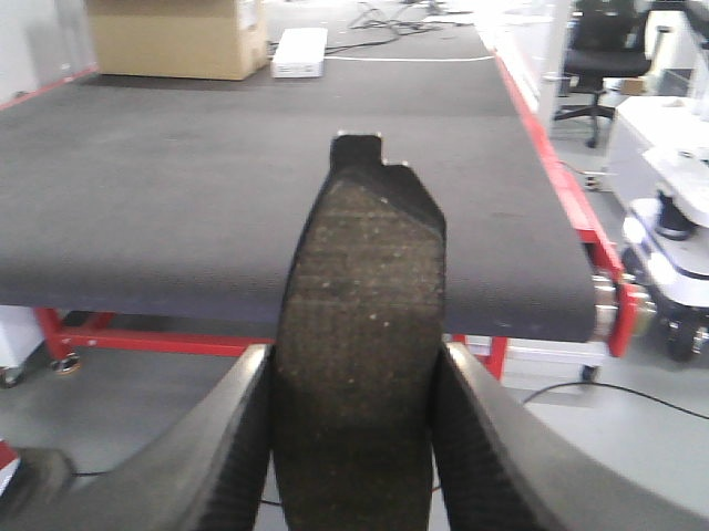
depth of point 605,311 (cm): 63.3
nearest pick (point 407,426, point 291,141): point 407,426
camera range gap point 125,61 over point 393,407 (cm): 146.5
